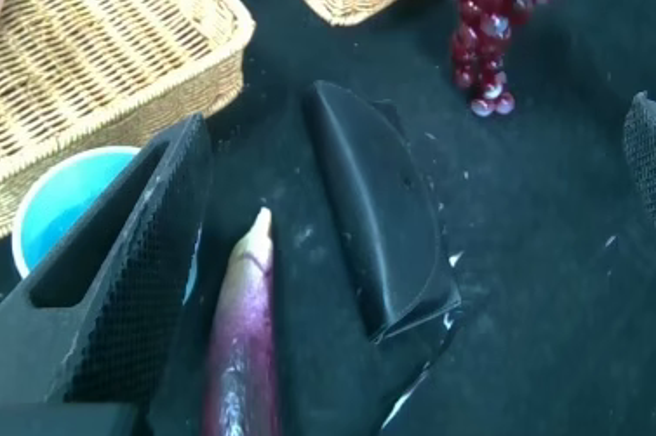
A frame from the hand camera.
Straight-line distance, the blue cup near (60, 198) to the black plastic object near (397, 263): nineteen centimetres.
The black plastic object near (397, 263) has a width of six centimetres.
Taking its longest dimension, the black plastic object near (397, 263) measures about sixteen centimetres.
